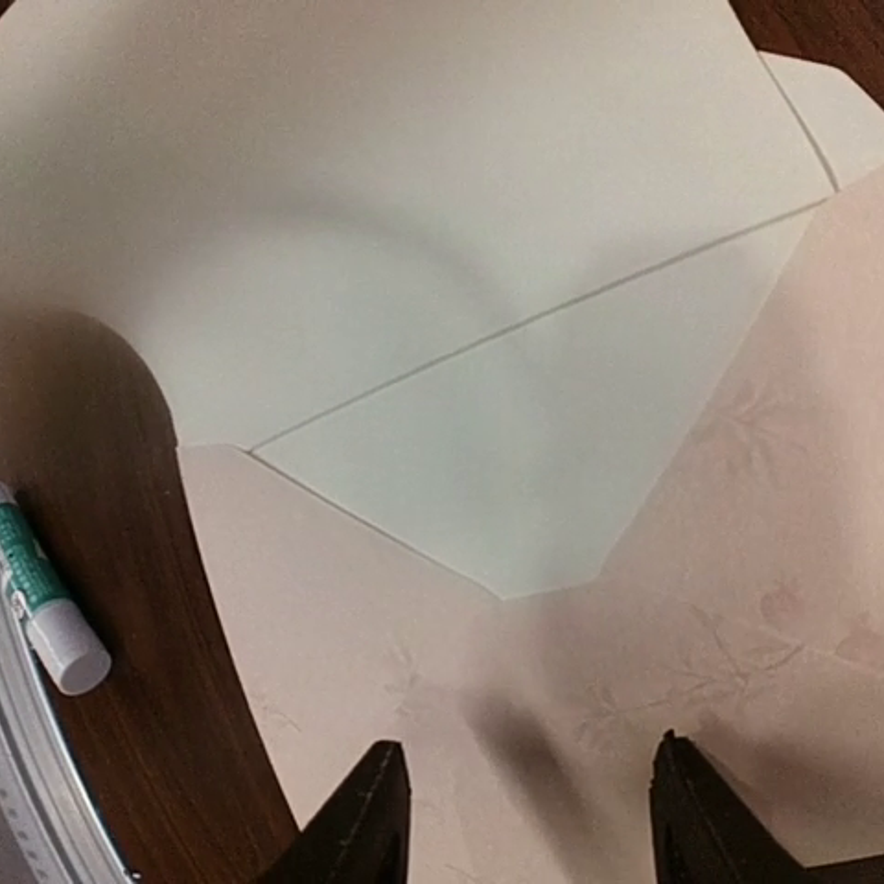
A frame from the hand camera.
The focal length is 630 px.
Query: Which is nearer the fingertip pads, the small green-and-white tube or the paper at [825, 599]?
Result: The paper
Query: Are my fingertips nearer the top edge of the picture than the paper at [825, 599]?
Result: No
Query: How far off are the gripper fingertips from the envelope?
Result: 7.2 cm
